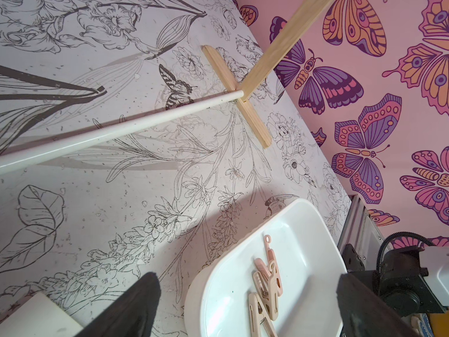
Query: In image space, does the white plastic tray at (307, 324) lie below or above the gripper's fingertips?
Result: Below.
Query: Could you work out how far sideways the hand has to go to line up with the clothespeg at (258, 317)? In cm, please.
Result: 1.0 cm to the right.
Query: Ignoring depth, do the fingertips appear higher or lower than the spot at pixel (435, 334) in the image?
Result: Higher.
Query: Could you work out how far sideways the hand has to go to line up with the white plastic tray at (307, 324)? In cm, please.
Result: 8.1 cm to the right.
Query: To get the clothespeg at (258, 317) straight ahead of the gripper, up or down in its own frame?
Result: Down.
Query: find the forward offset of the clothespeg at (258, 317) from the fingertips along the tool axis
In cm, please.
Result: 8.1 cm.
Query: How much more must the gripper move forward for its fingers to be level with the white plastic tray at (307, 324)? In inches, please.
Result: 3.8 in.
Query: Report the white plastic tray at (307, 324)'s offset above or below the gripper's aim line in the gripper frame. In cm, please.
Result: 21.9 cm down.
